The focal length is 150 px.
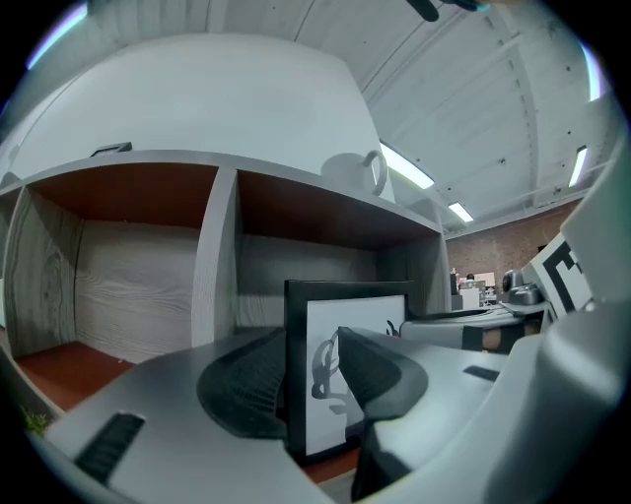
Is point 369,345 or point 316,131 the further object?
point 316,131

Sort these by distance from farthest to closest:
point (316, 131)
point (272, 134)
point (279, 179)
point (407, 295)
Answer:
point (316, 131), point (272, 134), point (407, 295), point (279, 179)

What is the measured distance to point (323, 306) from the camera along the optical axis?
0.114 meters

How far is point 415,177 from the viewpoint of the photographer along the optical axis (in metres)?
1.535

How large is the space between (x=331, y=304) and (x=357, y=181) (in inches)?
5.76

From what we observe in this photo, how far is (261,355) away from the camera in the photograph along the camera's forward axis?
0.067 meters

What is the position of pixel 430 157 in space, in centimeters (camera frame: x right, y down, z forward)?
(166.2, -139.9, 161.1)

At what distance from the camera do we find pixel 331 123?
0.332m

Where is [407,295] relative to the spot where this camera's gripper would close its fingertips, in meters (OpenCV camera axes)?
(0.091, -0.009, 0.032)

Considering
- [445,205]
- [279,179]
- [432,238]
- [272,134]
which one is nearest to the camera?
[279,179]

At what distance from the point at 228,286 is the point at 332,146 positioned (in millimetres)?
367

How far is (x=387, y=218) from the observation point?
0.471 feet

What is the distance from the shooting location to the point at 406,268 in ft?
0.730

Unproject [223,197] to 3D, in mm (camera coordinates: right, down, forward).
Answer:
(-52, -32, 74)

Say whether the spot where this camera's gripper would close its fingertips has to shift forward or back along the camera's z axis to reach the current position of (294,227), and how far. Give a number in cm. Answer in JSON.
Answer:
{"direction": "forward", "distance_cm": 6.9}

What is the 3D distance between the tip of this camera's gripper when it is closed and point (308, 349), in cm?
2.7

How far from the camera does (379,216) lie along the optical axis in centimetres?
14.0

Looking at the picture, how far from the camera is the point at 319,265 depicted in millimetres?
239

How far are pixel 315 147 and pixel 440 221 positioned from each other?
0.285 metres

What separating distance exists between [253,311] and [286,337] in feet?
0.346

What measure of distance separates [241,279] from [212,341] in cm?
13.8

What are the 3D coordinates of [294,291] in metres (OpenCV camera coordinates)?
(-0.016, 0.028, 0.109)

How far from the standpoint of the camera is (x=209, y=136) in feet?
0.651

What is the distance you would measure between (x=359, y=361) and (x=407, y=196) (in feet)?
10.828

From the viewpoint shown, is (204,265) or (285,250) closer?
(204,265)

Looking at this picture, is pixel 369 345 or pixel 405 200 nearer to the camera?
pixel 369 345

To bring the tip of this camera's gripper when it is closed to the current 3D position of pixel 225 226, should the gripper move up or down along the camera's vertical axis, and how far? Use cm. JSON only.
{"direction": "up", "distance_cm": 6.9}
